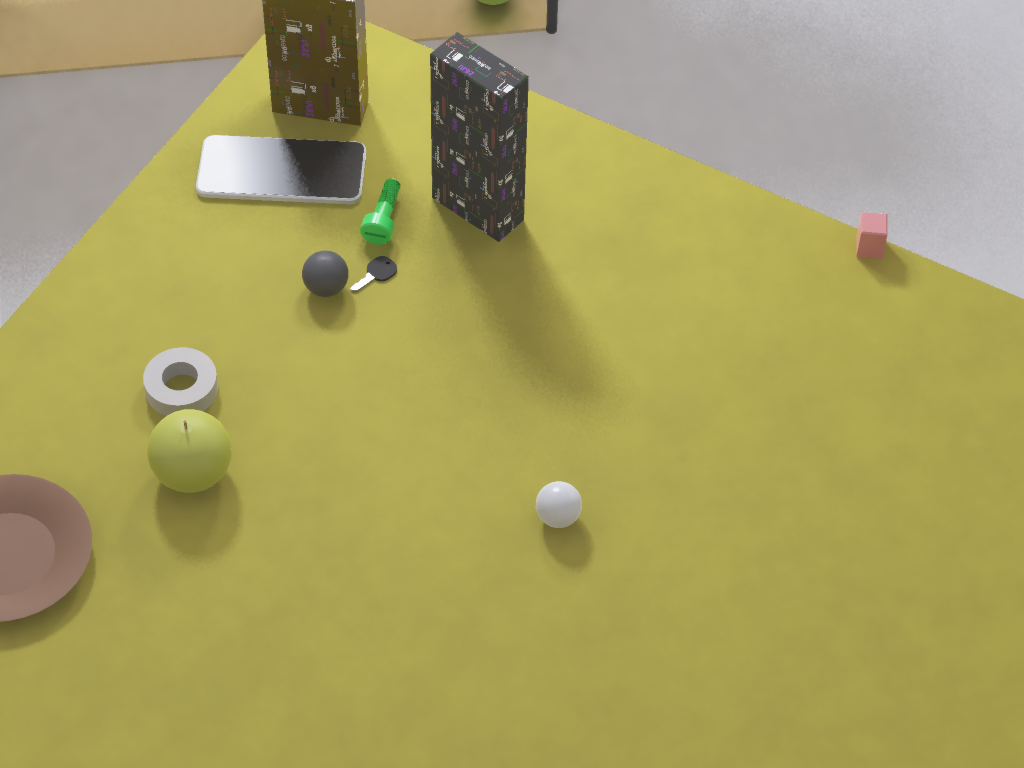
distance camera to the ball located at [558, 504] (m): 2.0
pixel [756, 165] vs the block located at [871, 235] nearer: block located at [871, 235]
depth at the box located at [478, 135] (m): 2.2
